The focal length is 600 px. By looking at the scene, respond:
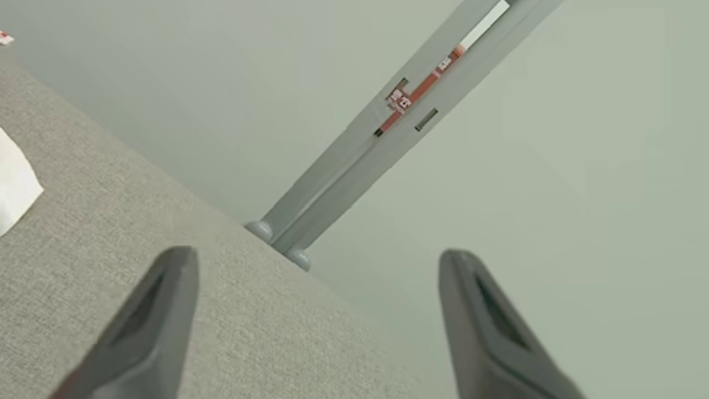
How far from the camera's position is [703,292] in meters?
0.91

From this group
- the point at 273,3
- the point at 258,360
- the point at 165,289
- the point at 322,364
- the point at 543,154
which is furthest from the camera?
the point at 543,154

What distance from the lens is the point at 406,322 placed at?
901 millimetres

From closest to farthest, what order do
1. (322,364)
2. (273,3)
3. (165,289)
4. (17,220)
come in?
(165,289) → (17,220) → (322,364) → (273,3)

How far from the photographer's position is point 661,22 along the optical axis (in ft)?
2.41

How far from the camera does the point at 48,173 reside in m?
0.34

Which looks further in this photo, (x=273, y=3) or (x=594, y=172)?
(x=594, y=172)

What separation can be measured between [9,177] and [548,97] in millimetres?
636

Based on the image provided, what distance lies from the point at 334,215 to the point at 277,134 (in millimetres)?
138

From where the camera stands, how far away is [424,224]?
0.83 m

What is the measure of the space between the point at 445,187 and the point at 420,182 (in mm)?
34

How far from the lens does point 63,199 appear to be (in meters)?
0.33

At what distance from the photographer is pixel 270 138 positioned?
759 mm

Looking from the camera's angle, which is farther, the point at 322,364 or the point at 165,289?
the point at 322,364

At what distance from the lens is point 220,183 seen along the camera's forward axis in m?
0.78

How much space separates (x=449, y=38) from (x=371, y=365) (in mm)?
423

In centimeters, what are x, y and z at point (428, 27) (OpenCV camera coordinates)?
(8.3, -19.8, 71.7)

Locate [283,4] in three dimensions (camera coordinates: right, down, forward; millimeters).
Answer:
(-83, -222, 691)

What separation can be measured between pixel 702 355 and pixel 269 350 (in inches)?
33.54

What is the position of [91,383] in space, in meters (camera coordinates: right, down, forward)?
(-0.034, 0.024, 0.072)

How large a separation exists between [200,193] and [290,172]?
0.12 m

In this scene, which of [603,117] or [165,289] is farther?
[603,117]

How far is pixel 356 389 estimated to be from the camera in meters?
0.41
